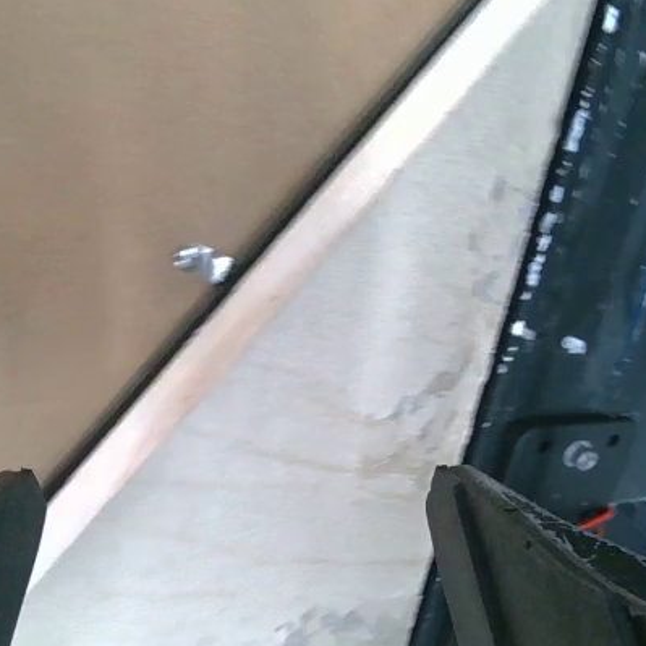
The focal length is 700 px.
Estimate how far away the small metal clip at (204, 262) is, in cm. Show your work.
Real span ≈ 1.8 cm
Edges: (177, 250), (229, 274)
Span in pixels = sqrt((229 - 177)^2 + (274 - 250)^2) = 57 px
Depth = focal length * real span / span in pixels = 700 * 1.8 / 57 = 22.1 cm
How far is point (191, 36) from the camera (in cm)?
17.5
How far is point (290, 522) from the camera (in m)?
0.271
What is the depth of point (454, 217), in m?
0.240
